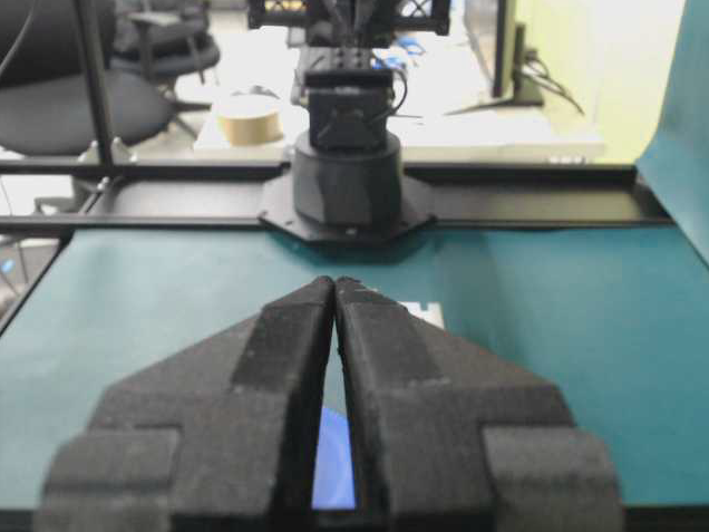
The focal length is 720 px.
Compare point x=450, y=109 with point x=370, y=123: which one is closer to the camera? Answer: point x=370, y=123
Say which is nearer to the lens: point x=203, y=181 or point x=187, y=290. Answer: point x=187, y=290
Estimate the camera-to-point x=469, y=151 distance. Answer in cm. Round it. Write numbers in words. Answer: one hundred fourteen centimetres
